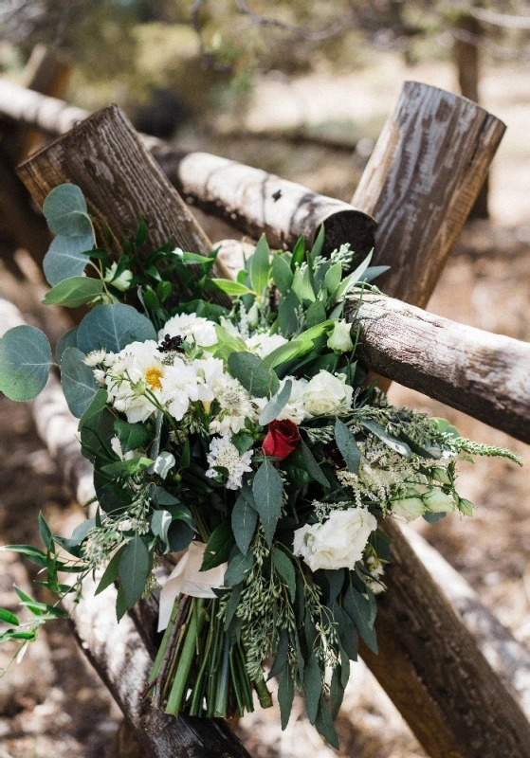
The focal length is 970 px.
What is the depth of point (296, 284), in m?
0.922
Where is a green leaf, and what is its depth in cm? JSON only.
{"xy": [268, 497], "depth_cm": 82.4}
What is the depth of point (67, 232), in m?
0.962
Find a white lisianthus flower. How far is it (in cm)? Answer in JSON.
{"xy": [336, 539], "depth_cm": 83.7}
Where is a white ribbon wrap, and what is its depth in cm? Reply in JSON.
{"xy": [189, 581], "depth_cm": 92.1}
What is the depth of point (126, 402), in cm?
83.7
